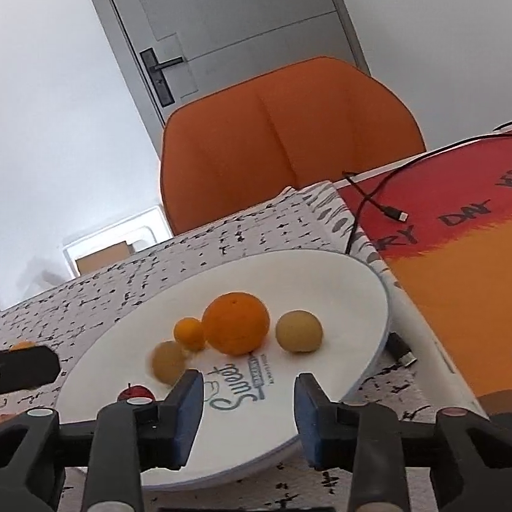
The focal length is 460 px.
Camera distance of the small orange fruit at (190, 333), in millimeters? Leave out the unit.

309

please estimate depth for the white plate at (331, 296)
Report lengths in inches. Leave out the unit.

11.0

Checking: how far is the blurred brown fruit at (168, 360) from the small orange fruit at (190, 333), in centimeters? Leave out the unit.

2.8

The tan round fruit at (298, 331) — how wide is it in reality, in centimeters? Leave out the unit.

2.8

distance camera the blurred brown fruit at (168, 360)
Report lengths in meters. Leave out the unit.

0.288

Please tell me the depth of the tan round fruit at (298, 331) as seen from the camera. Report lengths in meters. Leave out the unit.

0.260

